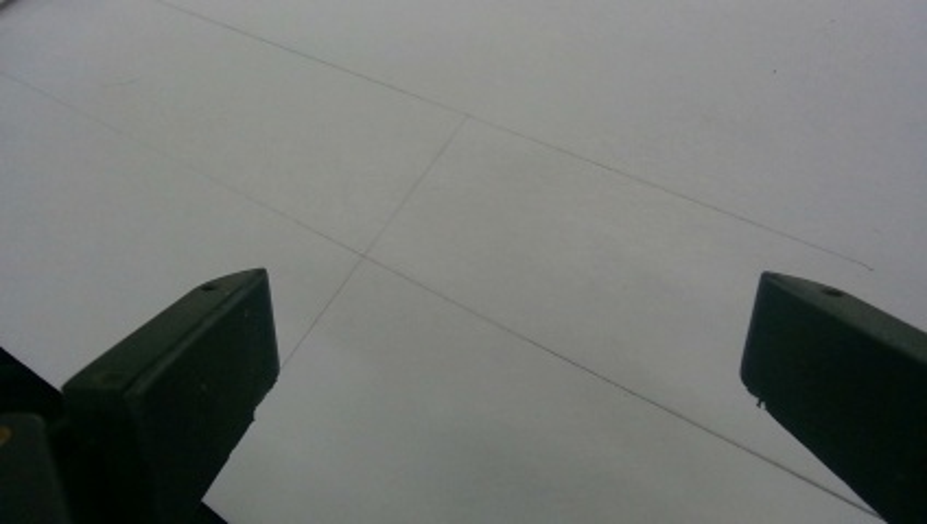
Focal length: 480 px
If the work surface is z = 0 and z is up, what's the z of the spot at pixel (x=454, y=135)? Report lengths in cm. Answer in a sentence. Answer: Measured up from the work surface, the spot at pixel (x=454, y=135) is at 0.0 cm.
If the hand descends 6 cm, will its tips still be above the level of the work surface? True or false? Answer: true
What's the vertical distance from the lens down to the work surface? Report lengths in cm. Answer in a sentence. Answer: The camera is 18.3 cm above the work surface.
